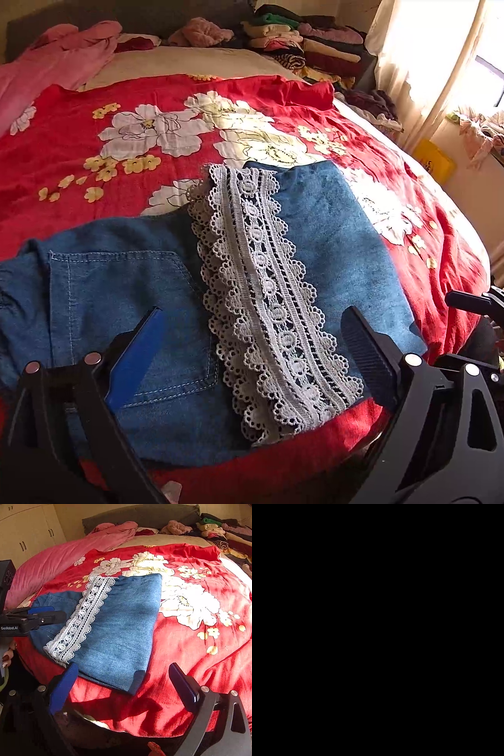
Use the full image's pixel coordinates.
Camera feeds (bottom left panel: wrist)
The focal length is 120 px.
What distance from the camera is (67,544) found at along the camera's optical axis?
1.881 feet

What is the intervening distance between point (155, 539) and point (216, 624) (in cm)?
111.0

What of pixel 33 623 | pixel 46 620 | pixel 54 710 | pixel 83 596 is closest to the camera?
pixel 54 710

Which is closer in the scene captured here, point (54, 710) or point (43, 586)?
point (54, 710)

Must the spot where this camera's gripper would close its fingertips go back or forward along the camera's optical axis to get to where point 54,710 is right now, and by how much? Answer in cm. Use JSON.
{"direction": "back", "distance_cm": 7.2}

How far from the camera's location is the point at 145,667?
14.4cm

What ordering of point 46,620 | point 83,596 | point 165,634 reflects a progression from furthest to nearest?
1. point 83,596
2. point 165,634
3. point 46,620

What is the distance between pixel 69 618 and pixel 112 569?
0.236 meters

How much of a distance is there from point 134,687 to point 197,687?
7.8 centimetres

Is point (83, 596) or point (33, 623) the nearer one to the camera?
point (33, 623)

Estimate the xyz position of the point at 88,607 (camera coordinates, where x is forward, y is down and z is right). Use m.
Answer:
(0.225, -0.046, -0.074)

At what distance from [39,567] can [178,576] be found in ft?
2.284

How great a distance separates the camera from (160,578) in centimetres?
22.5

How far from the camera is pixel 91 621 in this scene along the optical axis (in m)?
0.203

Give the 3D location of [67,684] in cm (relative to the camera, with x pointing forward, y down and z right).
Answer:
(8.6, 4.7, -5.0)

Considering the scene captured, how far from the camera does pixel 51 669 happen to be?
18.6 cm

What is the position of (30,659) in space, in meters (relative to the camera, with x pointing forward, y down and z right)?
(0.222, 0.075, -0.240)

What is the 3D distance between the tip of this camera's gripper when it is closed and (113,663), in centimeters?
3.1

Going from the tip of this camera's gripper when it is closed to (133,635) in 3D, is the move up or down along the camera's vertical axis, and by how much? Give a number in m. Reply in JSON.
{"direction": "up", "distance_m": 0.030}

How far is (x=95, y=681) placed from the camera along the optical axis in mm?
148

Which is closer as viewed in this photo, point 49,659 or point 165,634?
point 165,634

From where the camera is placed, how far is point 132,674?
141mm

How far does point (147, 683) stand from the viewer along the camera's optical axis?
5.30 inches

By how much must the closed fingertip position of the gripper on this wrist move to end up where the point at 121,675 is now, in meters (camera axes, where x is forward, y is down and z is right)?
(0.014, 0.019, -0.003)

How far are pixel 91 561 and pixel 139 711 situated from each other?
542 mm

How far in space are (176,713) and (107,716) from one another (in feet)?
0.320

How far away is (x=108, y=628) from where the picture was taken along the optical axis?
189 mm
